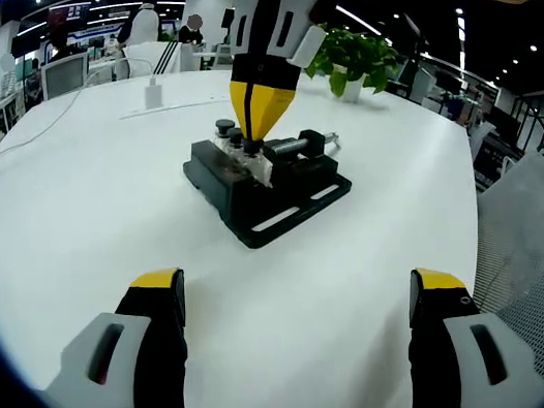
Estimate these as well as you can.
Operator: depth from camera for the potted plant seen at (x=353, y=48)
Measure in centimetres. Reply in plain English.
Robot: The potted plant seen at (x=353, y=48) lies at roughly 55.5 cm from the camera.
Operator: does point (x=247, y=111) sit further than 40 cm away from the lens
Write 1 for yes and 0 for no.
Robot: 0
Operator: If you measured straight from point (x=133, y=246) to the potted plant seen at (x=353, y=48) with a ruler, what would you get in centimetres? Reply in plain English.
Robot: The distance separating point (x=133, y=246) and the potted plant seen at (x=353, y=48) is roughly 78.1 cm.
Operator: Tell me the distance from the viewpoint to point (x=310, y=110). Measure in centimetres. Reply in plain English.
Robot: Point (x=310, y=110) is at a depth of 51.4 cm.
Operator: For this image, determine the depth of point (x=133, y=246). Measure in centimetres. Reply in plain English.
Robot: The camera is separated from point (x=133, y=246) by 14.7 cm.
Operator: Can you tell how far point (x=294, y=123) is from the camera in centimetres? Reply in plain English.
Robot: Point (x=294, y=123) lies at roughly 41.3 cm from the camera.
